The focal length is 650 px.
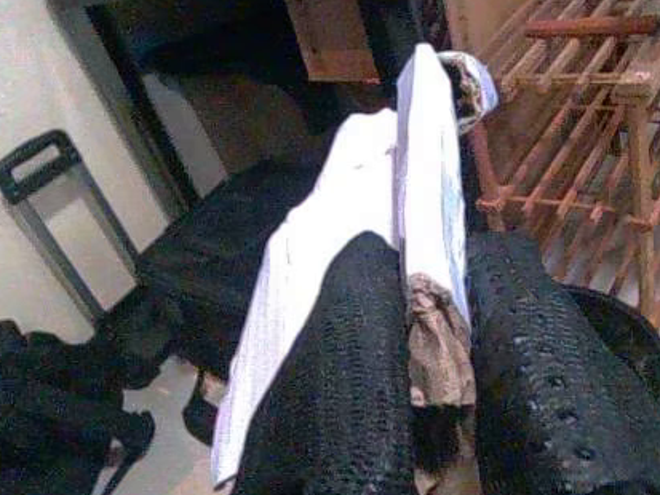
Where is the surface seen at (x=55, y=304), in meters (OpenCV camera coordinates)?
(-0.514, 0.104, 1.274)

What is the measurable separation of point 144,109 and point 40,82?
0.601 ft

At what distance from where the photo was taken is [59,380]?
102.0cm

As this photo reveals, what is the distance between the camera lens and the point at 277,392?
0.070 metres

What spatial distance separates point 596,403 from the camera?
2.38 inches

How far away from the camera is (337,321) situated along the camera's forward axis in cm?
7.2

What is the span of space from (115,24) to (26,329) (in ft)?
1.893

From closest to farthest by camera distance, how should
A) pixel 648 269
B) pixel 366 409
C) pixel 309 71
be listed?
pixel 366 409 → pixel 648 269 → pixel 309 71

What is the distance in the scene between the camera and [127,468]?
1.100 metres

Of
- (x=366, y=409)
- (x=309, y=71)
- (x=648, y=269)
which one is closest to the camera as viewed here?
(x=366, y=409)

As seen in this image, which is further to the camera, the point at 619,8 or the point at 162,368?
the point at 162,368

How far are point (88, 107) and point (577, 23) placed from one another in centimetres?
91.1

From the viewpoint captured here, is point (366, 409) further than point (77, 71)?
No

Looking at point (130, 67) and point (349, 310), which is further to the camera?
point (130, 67)

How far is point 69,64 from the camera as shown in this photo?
4.040ft

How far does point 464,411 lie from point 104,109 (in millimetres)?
1326

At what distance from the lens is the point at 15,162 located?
3.720 ft

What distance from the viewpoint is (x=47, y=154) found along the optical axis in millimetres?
1192

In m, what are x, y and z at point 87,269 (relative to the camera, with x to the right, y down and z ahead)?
(-0.467, 0.039, 1.304)

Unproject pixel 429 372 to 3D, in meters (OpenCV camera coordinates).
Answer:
(0.012, 0.015, 0.078)

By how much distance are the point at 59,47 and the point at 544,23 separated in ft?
2.868

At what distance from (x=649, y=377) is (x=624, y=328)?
0.224ft

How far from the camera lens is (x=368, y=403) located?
64mm
